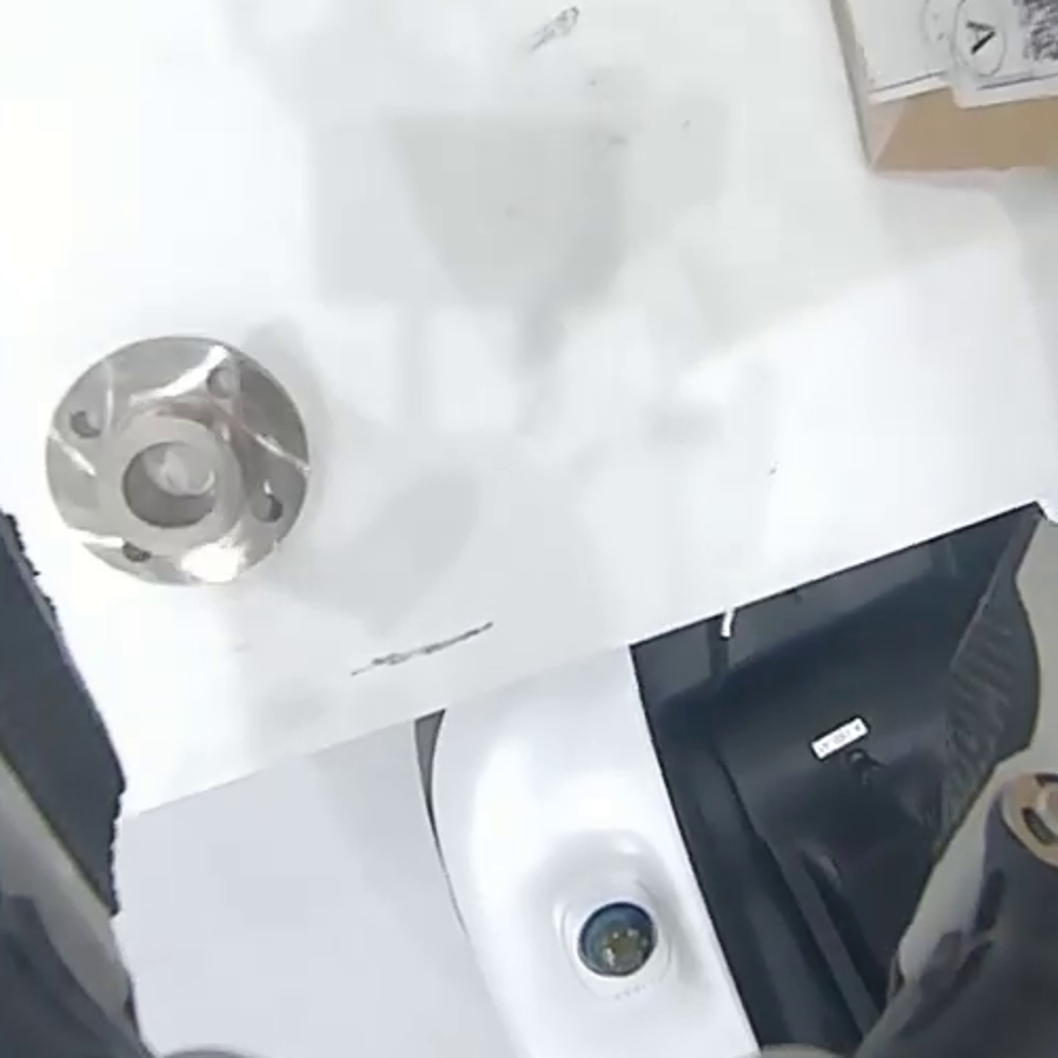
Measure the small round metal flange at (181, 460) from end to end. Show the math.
True size: about 5.7 cm
Endpoints: (45, 467), (310, 455)
Size in the image = sqrt((310 - 45)^2 + (467 - 455)^2) = 265 px
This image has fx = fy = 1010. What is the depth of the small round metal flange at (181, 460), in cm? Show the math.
Distance = focal length * true size / size in the image = 1010 * 5.7 / 265 = 21.7 cm
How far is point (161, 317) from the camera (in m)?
0.220
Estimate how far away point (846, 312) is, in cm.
25.1
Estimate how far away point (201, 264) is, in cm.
21.8
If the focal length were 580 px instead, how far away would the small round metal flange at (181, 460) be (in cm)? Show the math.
Distance = focal length * true size / size in the image = 580 * 5.7 / 265 = 12.5 cm
